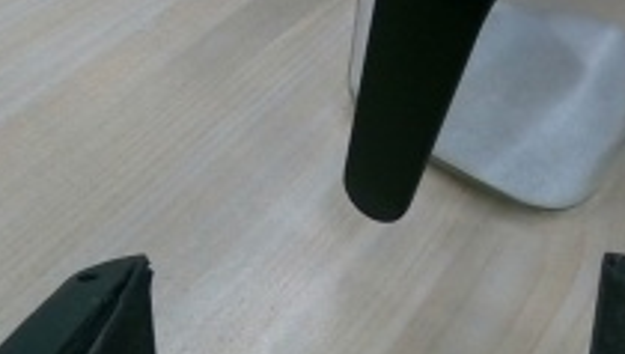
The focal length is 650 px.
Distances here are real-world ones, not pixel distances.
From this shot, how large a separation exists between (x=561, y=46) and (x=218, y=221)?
3.32 inches

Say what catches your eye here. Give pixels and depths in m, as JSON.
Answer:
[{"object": "black handle", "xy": [409, 55], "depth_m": 0.109}, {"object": "container", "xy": [561, 69], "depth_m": 0.129}]

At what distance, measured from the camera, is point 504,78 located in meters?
0.135

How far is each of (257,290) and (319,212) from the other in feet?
0.087

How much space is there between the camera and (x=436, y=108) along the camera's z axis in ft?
0.372

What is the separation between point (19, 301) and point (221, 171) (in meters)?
0.056

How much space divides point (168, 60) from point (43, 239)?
0.217ft

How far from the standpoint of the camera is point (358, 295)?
0.145 metres

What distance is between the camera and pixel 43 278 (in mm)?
144

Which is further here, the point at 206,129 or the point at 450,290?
the point at 206,129

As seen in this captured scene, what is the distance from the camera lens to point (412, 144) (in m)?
0.120

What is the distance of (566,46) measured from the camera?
0.125 metres

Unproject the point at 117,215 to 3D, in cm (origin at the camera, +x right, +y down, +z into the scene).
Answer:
(-4.7, 1.0, 15.6)

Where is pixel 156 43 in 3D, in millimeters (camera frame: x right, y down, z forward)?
(-46, -39, 196)

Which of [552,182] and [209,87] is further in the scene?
[209,87]

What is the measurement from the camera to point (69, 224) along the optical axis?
15.3cm

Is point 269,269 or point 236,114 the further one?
point 236,114

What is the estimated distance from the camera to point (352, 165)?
0.426 feet
